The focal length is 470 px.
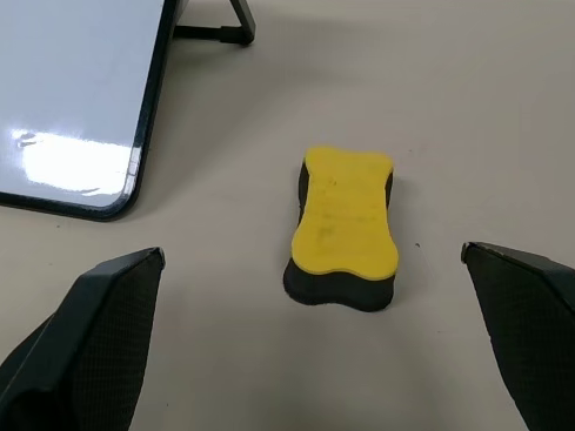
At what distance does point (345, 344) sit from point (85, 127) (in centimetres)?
13.1

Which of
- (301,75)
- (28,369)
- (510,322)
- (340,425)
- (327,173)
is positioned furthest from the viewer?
(301,75)

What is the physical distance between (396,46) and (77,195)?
19.3 cm

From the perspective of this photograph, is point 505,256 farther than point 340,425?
No

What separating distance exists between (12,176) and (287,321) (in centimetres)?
12.6

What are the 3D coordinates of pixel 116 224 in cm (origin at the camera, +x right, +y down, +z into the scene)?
(-6.7, 0.4, 17.8)

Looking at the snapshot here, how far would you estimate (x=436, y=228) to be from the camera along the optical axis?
0.19m

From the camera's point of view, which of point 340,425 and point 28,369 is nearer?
point 28,369

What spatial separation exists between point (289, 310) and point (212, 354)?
3.0 centimetres

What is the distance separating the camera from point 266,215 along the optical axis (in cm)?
18.6

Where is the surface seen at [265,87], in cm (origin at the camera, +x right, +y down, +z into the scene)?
(-1.1, -6.5, 23.5)

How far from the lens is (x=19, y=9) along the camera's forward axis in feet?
0.63

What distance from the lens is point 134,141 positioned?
182 millimetres

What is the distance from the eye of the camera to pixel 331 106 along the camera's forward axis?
0.756 feet

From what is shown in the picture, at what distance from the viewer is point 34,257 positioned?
0.542 feet

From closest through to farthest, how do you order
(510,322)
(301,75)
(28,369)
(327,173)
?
(28,369) < (510,322) < (327,173) < (301,75)

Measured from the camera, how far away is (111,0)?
0.627 ft

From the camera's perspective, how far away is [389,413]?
0.437 feet

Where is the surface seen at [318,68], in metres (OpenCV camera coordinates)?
(0.016, -0.078, 0.249)

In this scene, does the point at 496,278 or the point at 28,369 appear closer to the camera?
the point at 28,369

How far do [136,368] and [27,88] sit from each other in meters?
0.15

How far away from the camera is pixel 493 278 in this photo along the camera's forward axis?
0.314ft

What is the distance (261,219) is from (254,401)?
0.242 feet
